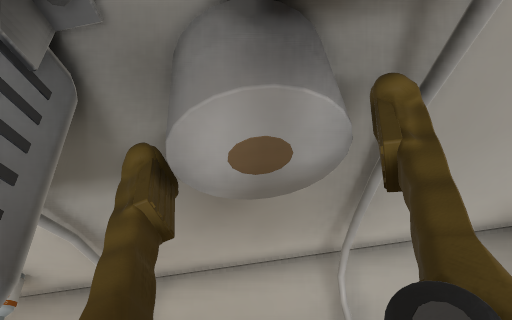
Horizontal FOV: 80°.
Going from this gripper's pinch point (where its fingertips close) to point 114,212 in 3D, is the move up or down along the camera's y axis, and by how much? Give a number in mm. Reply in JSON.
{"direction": "down", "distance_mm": 28}

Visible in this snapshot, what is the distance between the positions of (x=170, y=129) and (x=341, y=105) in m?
0.057

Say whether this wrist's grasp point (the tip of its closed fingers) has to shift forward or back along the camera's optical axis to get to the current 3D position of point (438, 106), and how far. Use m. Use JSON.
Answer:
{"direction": "forward", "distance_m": 0.044}

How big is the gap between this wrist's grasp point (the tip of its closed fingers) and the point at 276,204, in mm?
137

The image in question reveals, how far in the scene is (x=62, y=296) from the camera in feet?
1.325

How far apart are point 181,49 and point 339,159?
0.075m

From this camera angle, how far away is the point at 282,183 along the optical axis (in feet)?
0.442

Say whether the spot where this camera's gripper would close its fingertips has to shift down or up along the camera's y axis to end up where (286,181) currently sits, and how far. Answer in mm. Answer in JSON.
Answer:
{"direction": "down", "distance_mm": 19}

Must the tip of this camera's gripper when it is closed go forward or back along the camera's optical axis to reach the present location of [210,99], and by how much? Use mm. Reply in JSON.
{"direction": "back", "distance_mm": 45}

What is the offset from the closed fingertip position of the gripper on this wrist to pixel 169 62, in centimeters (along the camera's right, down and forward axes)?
(-4.2, -3.4, 0.2)

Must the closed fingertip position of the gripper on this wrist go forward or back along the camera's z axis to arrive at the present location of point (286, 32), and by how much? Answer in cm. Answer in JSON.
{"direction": "back", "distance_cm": 2.9}

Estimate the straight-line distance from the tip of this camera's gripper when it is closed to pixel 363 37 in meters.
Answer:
0.063

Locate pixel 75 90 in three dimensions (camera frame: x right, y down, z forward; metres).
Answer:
(-0.078, -0.030, 0.133)

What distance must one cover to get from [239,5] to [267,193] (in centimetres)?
7.8

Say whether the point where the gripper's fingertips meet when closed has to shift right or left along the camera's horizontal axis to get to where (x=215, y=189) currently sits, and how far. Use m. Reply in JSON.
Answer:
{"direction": "left", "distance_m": 0.021}

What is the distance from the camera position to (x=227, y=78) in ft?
0.303

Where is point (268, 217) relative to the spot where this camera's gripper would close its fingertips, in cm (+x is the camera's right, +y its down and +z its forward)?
(0.8, 6.2, 14.8)

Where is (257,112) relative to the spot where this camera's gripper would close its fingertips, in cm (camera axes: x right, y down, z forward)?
(-0.3, -0.6, -3.9)

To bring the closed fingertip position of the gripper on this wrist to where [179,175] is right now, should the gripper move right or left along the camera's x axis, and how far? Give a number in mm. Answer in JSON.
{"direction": "left", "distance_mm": 34}

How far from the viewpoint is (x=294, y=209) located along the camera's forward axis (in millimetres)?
275
